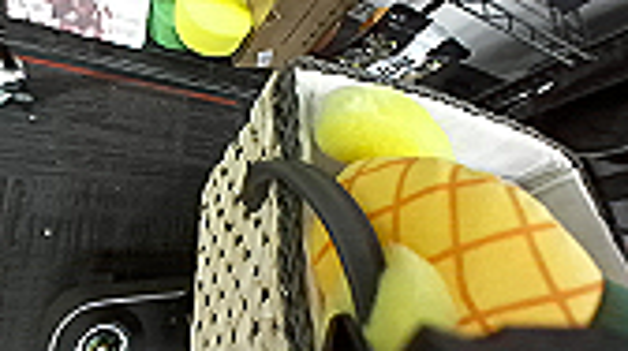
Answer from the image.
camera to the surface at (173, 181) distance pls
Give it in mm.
775
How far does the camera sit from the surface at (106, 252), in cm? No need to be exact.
68
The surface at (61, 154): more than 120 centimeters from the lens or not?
No
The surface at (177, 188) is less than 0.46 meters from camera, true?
No
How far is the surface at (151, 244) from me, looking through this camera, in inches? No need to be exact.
29
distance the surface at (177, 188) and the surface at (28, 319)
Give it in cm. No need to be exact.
36
